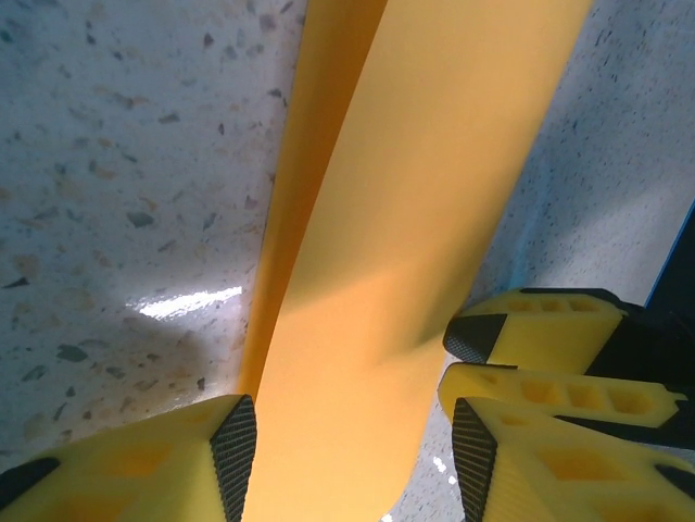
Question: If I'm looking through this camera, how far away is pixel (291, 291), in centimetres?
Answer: 10.2 centimetres

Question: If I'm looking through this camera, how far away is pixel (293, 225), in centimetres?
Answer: 9.5 centimetres

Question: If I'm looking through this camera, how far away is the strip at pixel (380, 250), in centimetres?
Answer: 11.9 centimetres

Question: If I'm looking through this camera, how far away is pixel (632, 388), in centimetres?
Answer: 12.3 centimetres

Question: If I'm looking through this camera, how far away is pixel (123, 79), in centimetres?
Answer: 6.3 centimetres

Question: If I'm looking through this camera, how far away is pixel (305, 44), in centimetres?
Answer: 8.0 centimetres

